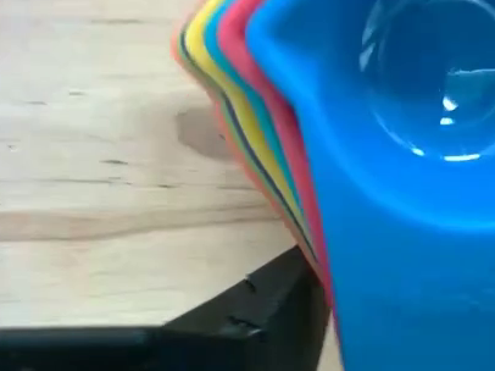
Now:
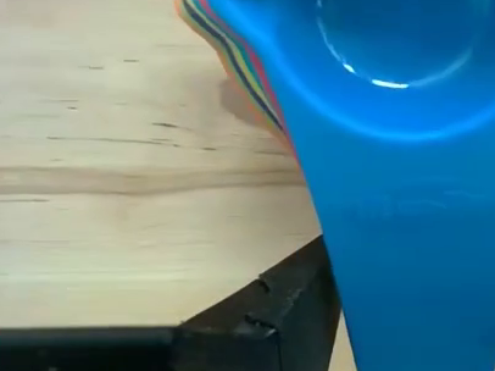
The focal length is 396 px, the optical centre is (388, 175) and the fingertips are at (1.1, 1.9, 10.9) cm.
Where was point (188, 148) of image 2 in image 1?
[141, 186]
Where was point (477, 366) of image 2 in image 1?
out of view
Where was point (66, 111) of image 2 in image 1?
[6, 150]
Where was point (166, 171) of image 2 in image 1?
[115, 212]
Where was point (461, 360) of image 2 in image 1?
out of view
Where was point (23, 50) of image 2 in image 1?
out of view
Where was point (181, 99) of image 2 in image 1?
[136, 134]
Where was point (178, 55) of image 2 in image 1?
[134, 87]
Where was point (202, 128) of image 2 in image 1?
[156, 164]
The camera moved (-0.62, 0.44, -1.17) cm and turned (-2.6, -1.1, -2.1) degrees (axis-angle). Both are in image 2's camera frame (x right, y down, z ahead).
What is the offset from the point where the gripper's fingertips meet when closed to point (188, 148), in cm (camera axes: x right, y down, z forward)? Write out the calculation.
In image 1: (141, 186)
Lens distortion: small
Corrected for the turn = (141, 186) rotated by (2.6, 1.1, 2.1) degrees = (151, 159)
Shift in x = 151 - 188 = -37 px
Pixels from centre = 151 - 388 = -237 px
Depth = (focal length * move right - pixels from centre * move ahead) / shift = (396 * (-0.62) - (-237) * (-1.17)) / (-37) = (-245.52 - 277.29) / (-37) = -522.81 / (-37) = 14.1 cm
Right of the camera = (x - centre x) * depth / focal length = (188 - 388) * 14.1 / 396 = -7.1 cm
Down from the camera = (y - centre y) * depth / focal length = (148 - 175) * 14.1 / 396 = -1.0 cm
Offset = (right, down, depth) - fingertips = (-7.1, -1.0, 14.1) - (1.1, 1.9, 10.9) = (-8.2, -2.9, 3.2) cm
Between the fingers? no
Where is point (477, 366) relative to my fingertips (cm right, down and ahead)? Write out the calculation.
In image 1: out of view, so can't triangulate
Estimated depth ~ 9.1 cm
Right of the camera = (x - centre x) * depth / focal length = (477 - 388) * 9.1 / 396 = 2.0 cm
Down from the camera = (y - centre y) * depth / focal length = (366 - 175) * 9.1 / 396 = 4.4 cm
Offset = (right, down, depth) - fingertips = (2.0, 4.4, 9.1) - (1.1, 1.9, 10.9) = (0.9, 2.5, -1.8) cm
Between the fingers? maybe
